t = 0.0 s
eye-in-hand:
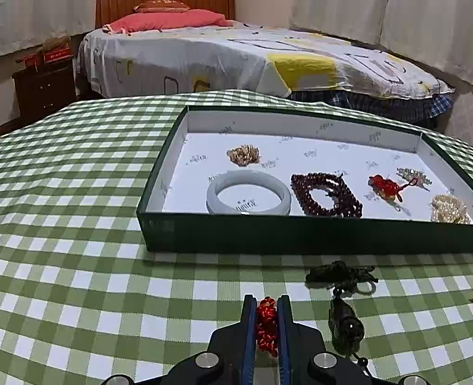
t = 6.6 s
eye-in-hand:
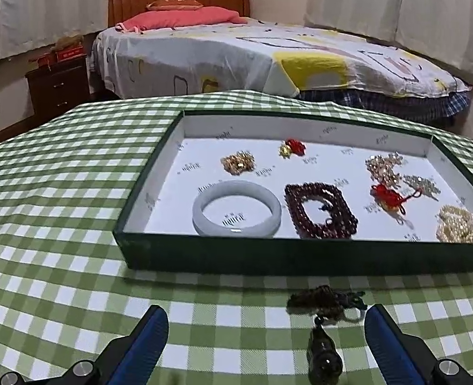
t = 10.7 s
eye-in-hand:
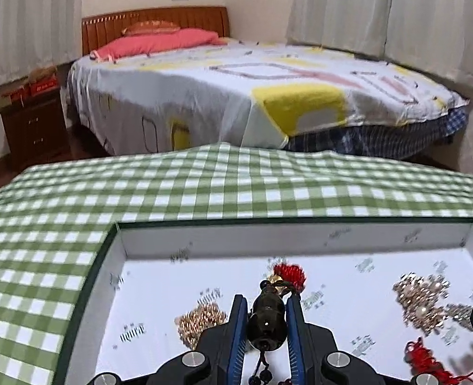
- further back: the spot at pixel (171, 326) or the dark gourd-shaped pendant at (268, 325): The spot at pixel (171, 326).
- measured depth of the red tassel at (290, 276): 19.3 centimetres.
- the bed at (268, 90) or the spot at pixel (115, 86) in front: The bed at (268, 90).
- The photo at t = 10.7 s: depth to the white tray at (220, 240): 21.6 centimetres.
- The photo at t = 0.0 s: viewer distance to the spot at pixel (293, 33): 176.6 centimetres.
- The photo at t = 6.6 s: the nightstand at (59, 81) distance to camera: 163.2 centimetres.
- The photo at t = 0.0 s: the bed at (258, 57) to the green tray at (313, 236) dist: 49.5 centimetres.
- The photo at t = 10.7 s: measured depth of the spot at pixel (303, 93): 47.4 centimetres.
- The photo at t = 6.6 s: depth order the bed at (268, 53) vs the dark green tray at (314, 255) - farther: The bed.
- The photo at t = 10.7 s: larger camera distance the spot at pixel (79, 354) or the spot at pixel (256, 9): The spot at pixel (256, 9).
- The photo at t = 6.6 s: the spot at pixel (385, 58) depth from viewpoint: 95.9 centimetres.
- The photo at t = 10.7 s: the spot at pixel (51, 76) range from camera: 155.4 centimetres.
